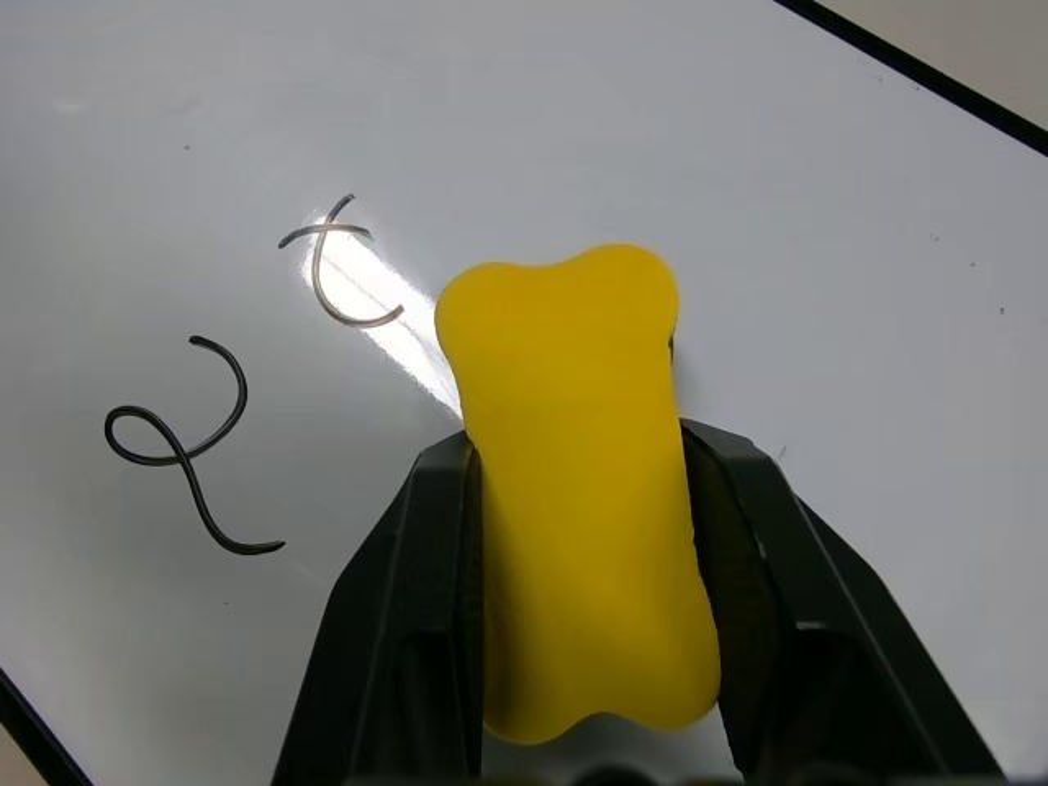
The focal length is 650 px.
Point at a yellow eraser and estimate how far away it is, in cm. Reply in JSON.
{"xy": [582, 492], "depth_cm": 8.3}
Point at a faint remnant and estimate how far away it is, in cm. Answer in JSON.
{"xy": [318, 274], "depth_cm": 12.7}
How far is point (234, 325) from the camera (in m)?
0.124
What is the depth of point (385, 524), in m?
0.073
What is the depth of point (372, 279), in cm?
12.7
